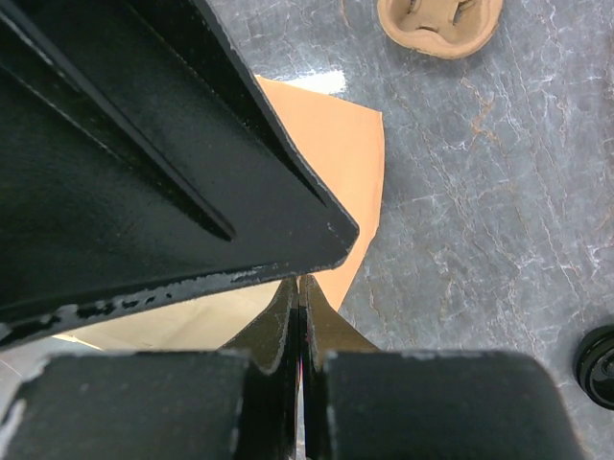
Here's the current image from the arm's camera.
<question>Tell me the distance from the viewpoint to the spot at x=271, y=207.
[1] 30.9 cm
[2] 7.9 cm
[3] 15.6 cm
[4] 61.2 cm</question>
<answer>2</answer>
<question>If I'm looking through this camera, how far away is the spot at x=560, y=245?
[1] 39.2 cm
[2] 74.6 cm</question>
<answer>1</answer>
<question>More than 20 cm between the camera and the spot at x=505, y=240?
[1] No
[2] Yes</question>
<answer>2</answer>
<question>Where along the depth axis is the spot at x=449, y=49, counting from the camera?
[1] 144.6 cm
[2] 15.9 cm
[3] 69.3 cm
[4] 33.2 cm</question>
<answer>4</answer>
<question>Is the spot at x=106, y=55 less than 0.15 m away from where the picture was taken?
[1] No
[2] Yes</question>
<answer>2</answer>
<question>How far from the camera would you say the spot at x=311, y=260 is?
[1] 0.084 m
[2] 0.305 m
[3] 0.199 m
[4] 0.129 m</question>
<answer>1</answer>
